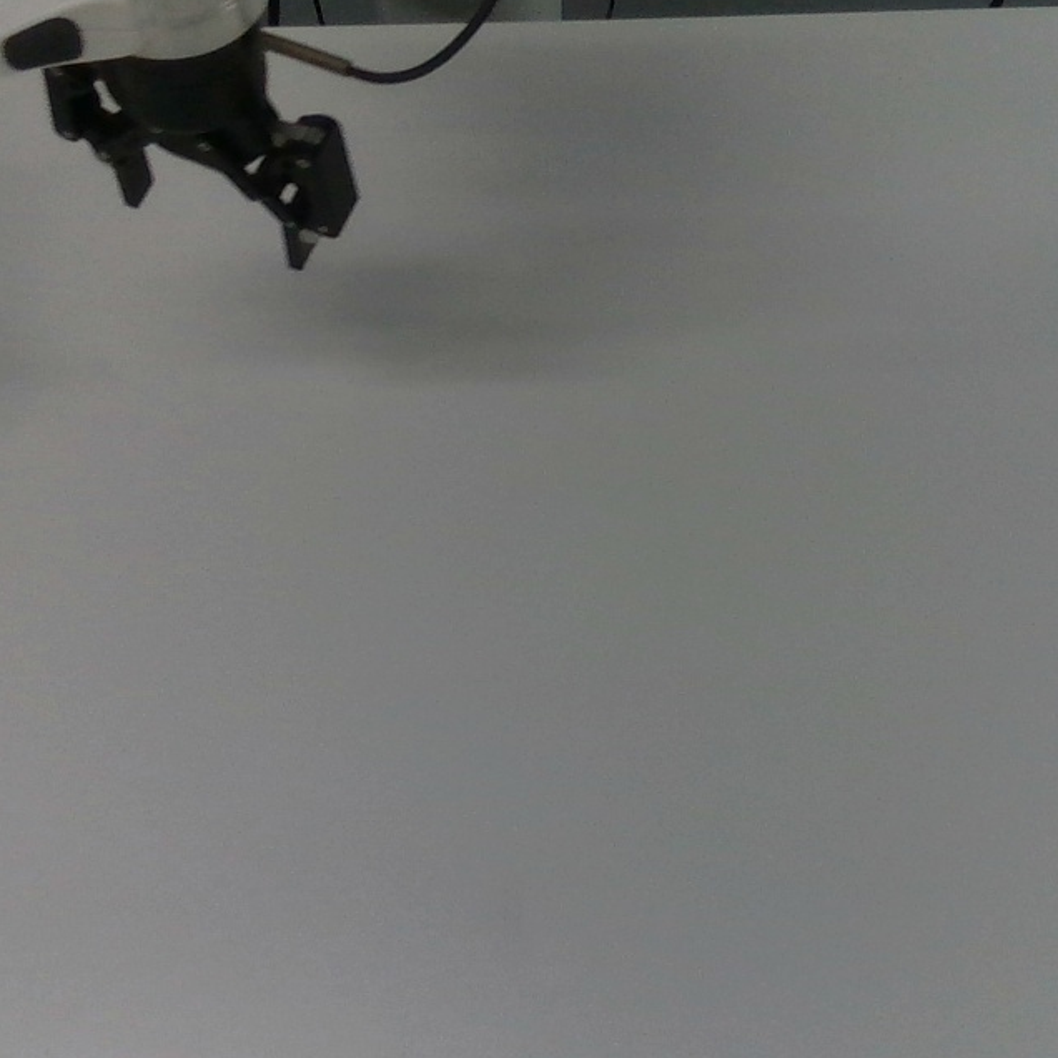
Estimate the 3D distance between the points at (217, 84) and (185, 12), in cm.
5.2
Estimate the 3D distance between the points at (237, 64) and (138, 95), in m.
0.046
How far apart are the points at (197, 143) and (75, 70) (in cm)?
6.9
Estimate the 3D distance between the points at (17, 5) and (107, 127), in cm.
16.3
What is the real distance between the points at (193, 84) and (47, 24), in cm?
7.0
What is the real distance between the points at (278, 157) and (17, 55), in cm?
15.5
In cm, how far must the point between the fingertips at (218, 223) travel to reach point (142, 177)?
4.5
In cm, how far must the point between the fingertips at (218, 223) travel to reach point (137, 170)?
4.8
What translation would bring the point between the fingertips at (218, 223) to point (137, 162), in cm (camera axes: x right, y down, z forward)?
-3.7, -2.7, -2.1
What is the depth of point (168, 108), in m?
0.651
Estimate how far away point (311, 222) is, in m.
0.730
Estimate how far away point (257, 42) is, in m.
0.653
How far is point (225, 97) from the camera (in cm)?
65.5
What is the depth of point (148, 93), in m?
0.645
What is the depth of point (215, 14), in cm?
60.3
